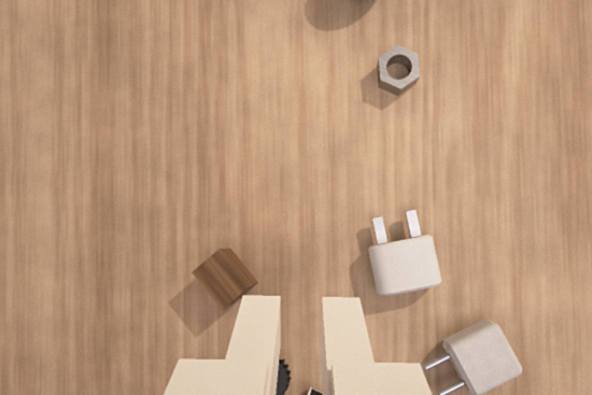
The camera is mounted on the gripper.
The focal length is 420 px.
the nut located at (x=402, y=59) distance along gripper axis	7 inches
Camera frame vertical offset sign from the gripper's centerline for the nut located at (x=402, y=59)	up
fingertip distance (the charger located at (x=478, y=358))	6 inches
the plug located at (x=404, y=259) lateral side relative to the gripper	right
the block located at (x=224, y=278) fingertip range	5 inches
